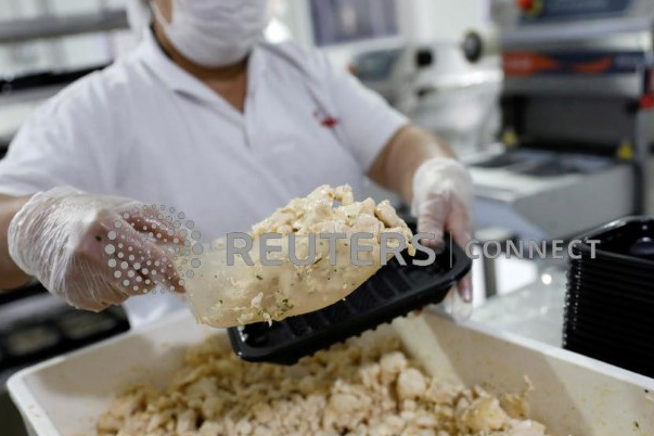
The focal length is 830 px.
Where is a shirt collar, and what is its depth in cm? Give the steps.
Position in the image: (184, 76)
Endpoints: (136, 55), (258, 79)
Size in pixels = sqrt((258 - 136)**2 + (79 - 55)**2) = 124 px
Actual size ~ 16.8 cm
Depth = focal length * actual size / size in pixels = 830 * 16.8 / 124 = 112.5 cm
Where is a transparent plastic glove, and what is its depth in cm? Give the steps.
Position in the image: (92, 247)
Endpoints: (8, 230), (170, 260)
Size in pixels = sqrt((170 - 8)**2 + (260 - 230)**2) = 165 px
Actual size ~ 13.9 cm
Depth = focal length * actual size / size in pixels = 830 * 13.9 / 165 = 69.9 cm
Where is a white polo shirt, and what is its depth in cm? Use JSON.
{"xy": [200, 140], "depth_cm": 110.1}
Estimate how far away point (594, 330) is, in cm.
81.8
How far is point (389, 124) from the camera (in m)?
1.226
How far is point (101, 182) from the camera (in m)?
1.032
